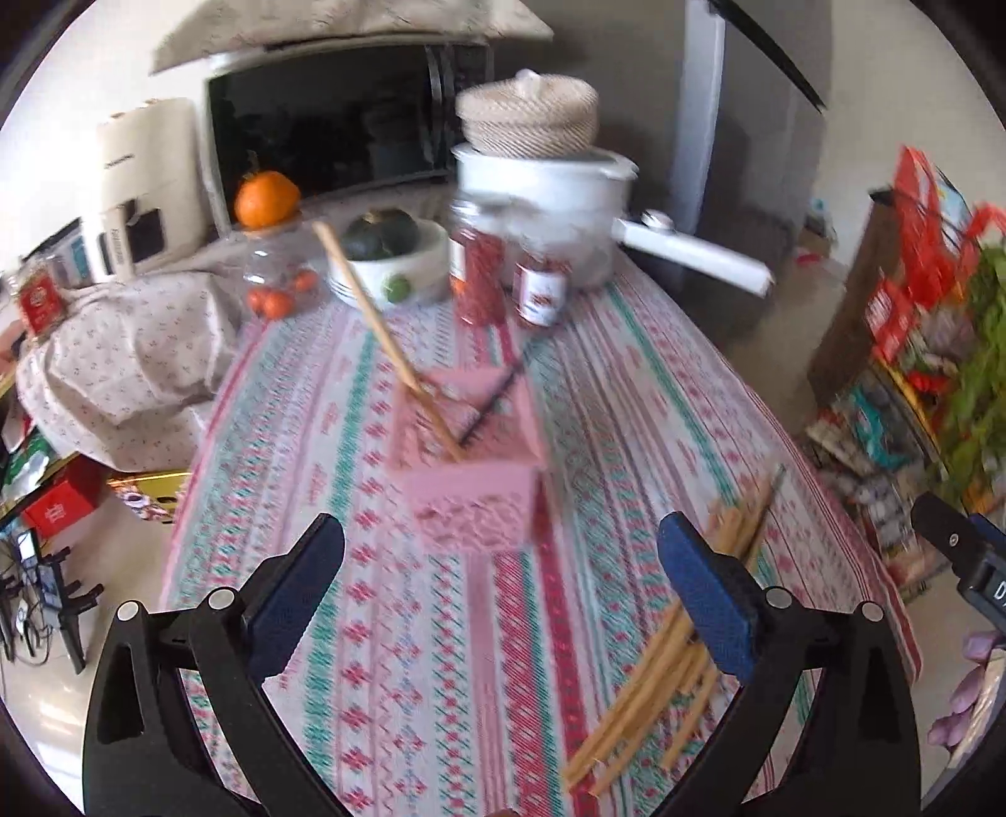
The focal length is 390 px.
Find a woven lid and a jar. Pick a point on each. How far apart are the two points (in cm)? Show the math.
Woven lid: at (532, 97), depth ≈ 34.7 cm
Jar: at (476, 217), depth ≈ 34.9 cm
Gap in the image plane ≈ 18.9 cm
Depth gap = 34.9 - 34.7 = 0.2 cm
Straight-line distance = sqrt(gap in the image plane^2 + depth gap^2) = sqrt(18.9^2 + 0.2^2) = 18.9 cm
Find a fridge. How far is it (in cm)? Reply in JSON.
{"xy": [739, 151], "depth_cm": 46.2}
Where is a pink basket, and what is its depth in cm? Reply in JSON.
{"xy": [476, 503], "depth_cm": 20.3}
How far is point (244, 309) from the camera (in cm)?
49.6
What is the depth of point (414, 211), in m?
0.602
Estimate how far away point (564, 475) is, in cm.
29.8
